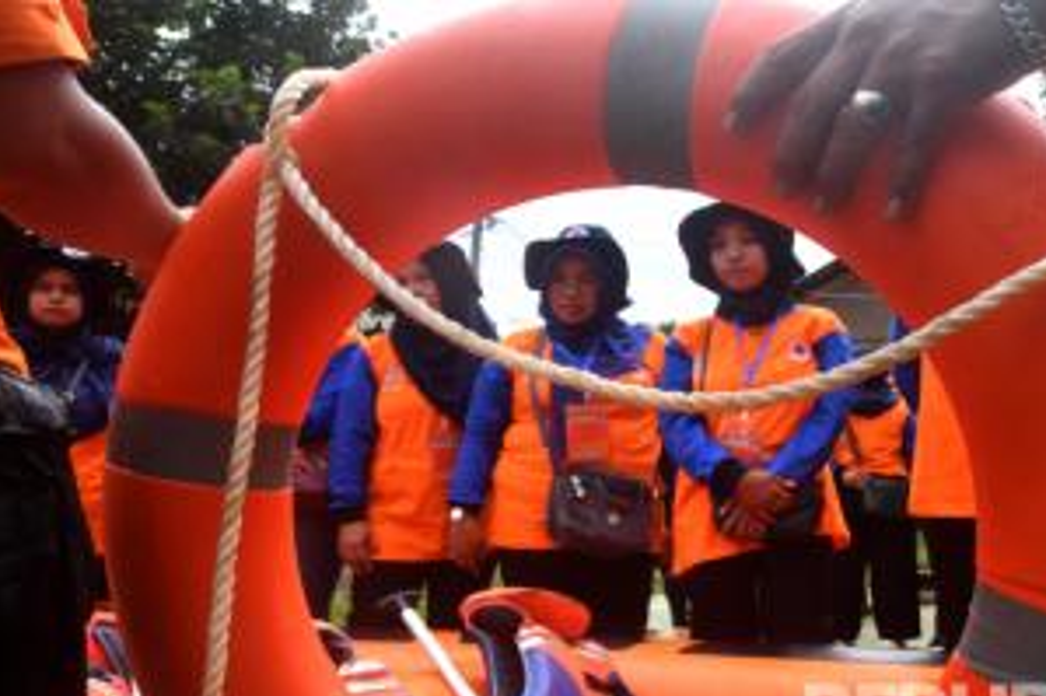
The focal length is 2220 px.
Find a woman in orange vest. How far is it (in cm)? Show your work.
Position in the image: (753, 452)
Edges: (739, 208), (760, 641)
Size in the image = √((760 − 739)² + (641 − 208)²) = 434 px
Actual size ≈ 79.4 cm
Distance = focal length × actual size / size in the image = 2220 × 79.4 / 434 = 406.1 cm
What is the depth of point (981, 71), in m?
2.19
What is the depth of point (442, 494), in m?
4.39
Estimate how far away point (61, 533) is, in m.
2.15
